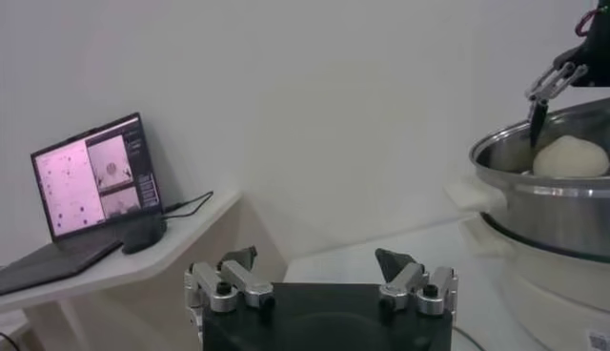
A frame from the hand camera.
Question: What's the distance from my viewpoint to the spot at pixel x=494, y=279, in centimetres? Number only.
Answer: 48.0

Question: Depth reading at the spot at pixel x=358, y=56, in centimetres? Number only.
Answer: 64.8

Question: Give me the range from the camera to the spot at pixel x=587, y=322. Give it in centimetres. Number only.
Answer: 28.9

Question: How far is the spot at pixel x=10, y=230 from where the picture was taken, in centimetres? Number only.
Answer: 93.3

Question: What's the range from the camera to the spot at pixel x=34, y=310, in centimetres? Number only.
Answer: 98.2

